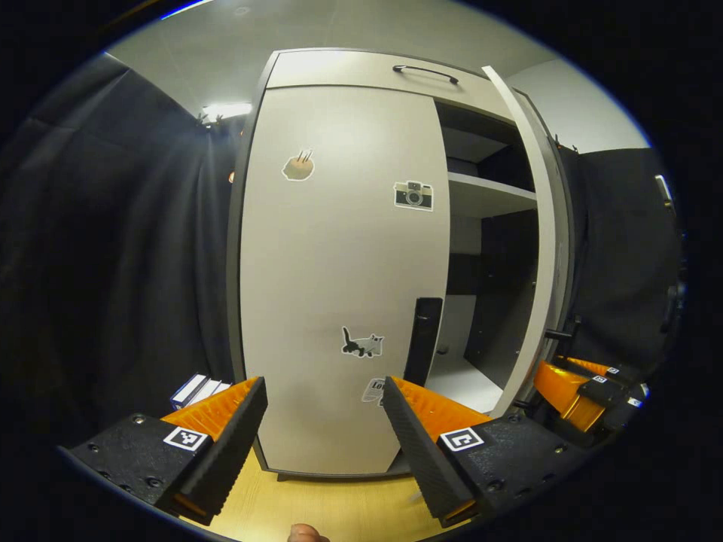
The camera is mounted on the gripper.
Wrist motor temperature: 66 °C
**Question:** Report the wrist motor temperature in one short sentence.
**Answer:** The wrist motor temperature is 66 °C.

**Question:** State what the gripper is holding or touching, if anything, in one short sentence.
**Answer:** The gripper isn't holding anything.

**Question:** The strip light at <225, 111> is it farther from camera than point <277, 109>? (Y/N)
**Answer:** Y

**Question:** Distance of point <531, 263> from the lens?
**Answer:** Point <531, 263> is at a depth of 39.4 cm.

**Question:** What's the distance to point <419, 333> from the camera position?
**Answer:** Measured from the camera, point <419, 333> is 24.9 cm away.

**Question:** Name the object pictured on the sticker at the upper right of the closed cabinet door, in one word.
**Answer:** Camera

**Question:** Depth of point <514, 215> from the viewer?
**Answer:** The distance between the lens and point <514, 215> is 44.3 cm.

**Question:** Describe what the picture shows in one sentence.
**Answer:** A gripper with black and orange jaws faces a pale cabinet decorated with stickers, with its right-hand door open to show shelves, and dark curtains on either side.

